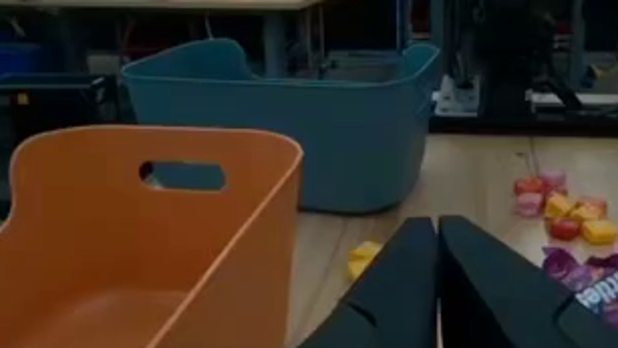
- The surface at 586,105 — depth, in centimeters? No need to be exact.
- About 74 centimeters.
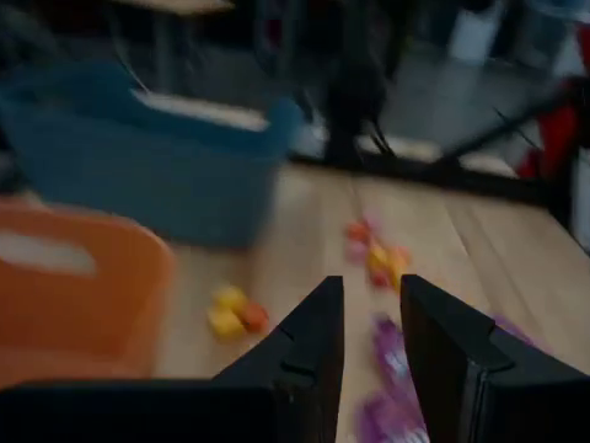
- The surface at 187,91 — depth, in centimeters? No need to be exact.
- About 293 centimeters.
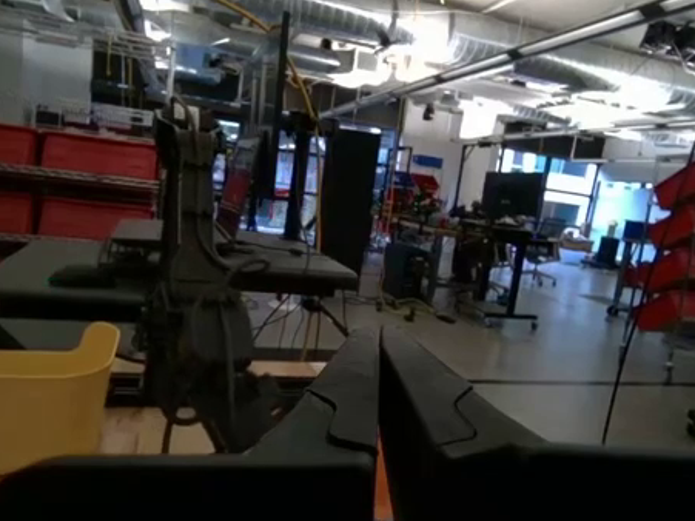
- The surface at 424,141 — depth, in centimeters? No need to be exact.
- About 579 centimeters.
